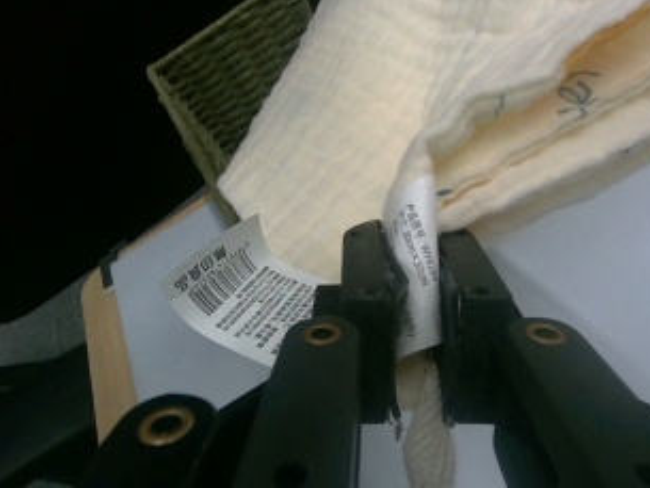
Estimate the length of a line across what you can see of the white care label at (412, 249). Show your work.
Physical size ≈ 3.2 cm
Edges: (409, 187), (417, 350)
Apparent size = √((417 - 409)² + (350 - 187)²) = 163 px
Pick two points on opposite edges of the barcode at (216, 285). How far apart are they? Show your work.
Physical size ≈ 2.0 cm
Edges: (198, 304), (246, 256)
Apparent size = √((246 - 198)² + (304 - 256)²) = 68 px
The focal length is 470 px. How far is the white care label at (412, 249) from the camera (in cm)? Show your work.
Depth = focal length · physical size / apparent size = 470 · 3.2 / 163 = 9.2 cm
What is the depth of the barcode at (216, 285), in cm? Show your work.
Depth = focal length · physical size / apparent size = 470 · 2.0 / 68 = 13.8 cm
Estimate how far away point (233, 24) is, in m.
0.39
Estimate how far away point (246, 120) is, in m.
0.45
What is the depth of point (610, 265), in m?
0.27
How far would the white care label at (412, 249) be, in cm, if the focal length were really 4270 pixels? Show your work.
Depth = focal length · physical size / apparent size = 4270 · 3.2 / 163 = 83.8 cm
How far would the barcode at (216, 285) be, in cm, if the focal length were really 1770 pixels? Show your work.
Depth = focal length · physical size / apparent size = 1770 · 2.0 / 68 = 52.1 cm
